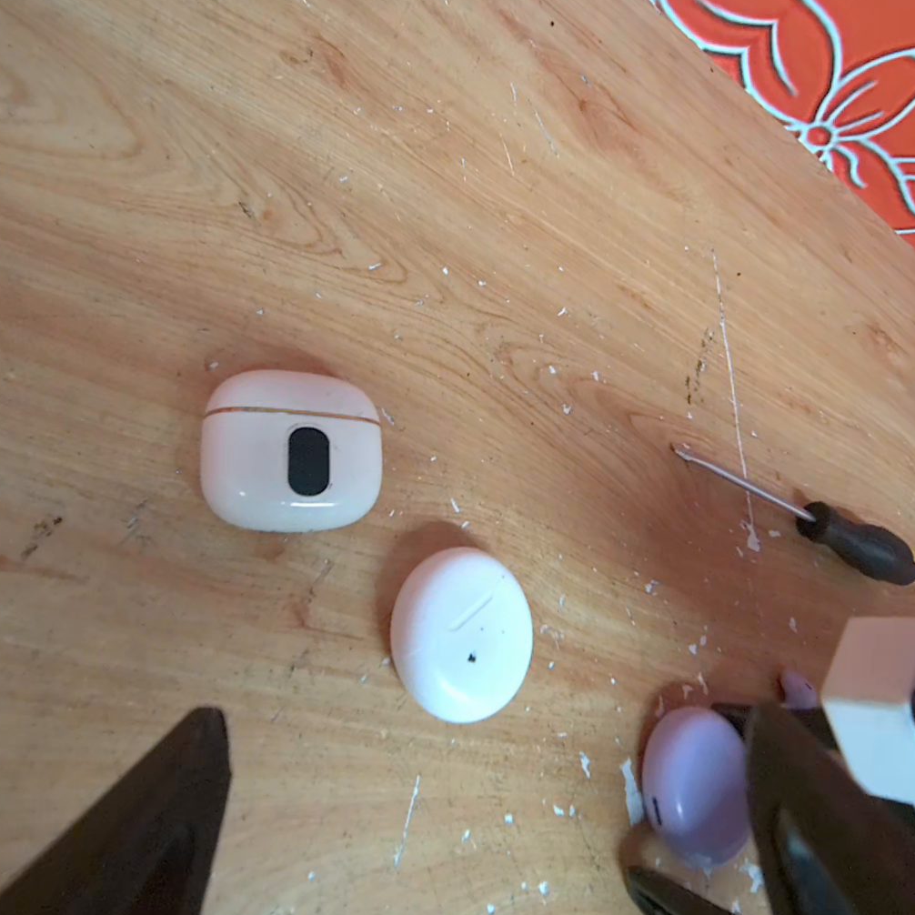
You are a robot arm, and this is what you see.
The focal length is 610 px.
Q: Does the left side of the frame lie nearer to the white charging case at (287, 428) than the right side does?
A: Yes
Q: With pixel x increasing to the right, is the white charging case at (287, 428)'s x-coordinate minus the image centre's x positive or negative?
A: Negative
